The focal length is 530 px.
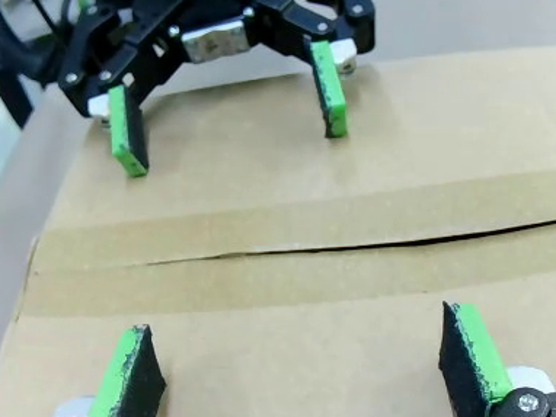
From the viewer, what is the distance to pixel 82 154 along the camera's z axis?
24.8 centimetres

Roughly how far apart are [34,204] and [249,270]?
0.974 feet

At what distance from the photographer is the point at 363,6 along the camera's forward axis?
22.6cm

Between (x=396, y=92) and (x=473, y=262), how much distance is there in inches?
4.23

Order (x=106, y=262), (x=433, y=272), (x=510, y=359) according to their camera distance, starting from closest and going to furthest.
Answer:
(x=510, y=359)
(x=433, y=272)
(x=106, y=262)

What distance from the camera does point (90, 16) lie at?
0.812ft

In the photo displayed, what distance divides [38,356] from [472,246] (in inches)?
5.96

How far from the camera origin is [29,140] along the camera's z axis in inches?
18.74

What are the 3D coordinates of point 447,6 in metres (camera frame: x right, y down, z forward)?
(0.188, -0.225, 0.538)

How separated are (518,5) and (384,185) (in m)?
0.452

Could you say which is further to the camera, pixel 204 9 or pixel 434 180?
pixel 204 9

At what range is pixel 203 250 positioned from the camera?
19.2 centimetres

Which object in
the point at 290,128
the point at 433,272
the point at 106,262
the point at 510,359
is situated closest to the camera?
the point at 510,359

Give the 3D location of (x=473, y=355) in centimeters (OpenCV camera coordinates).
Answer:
(4.3, 3.2, 10.8)

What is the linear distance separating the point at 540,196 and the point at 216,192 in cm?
12.7

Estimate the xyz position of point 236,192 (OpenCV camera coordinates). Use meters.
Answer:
(-0.017, -0.006, 0.211)

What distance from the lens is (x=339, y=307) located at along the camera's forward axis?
16.5 cm

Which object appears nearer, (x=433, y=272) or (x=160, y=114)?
(x=433, y=272)

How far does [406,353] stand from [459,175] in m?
0.083

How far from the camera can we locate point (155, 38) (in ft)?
0.797

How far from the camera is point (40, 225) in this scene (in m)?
0.385

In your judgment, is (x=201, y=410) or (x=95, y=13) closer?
(x=201, y=410)

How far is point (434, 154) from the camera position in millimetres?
207
